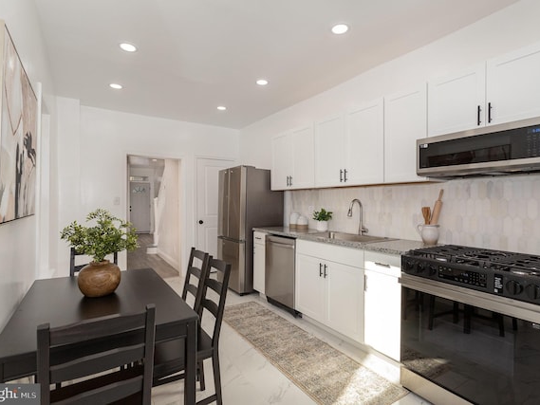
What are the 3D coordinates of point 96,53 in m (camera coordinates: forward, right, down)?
(2.84, -1.61, -1.38)

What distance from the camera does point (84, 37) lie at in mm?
2553

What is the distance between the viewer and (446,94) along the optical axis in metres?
2.17

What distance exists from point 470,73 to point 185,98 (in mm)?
3217

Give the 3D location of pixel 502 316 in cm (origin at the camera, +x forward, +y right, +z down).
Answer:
(155, 123, 60)

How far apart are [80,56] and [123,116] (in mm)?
1838

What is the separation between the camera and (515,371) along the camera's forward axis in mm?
1501

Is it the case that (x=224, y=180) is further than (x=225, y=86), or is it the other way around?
(x=224, y=180)

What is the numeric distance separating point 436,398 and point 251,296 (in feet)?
8.80

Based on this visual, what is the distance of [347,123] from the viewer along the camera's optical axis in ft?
9.97

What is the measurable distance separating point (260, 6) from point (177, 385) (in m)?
2.75

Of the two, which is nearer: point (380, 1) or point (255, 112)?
point (380, 1)

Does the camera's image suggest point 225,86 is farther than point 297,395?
Yes

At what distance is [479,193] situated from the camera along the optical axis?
2.28m

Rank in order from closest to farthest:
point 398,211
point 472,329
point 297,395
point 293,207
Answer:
point 472,329, point 297,395, point 398,211, point 293,207

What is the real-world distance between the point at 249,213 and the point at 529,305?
3.17m

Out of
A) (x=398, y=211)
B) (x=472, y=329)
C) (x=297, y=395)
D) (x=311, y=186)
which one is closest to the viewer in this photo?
(x=472, y=329)

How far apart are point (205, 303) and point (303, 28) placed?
2.19m

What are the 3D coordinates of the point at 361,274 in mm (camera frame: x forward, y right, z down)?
(2511, 768, 606)

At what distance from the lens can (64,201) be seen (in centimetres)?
415

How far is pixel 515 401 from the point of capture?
1.49 m

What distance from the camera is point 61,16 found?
228 cm

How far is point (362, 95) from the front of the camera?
3220 millimetres
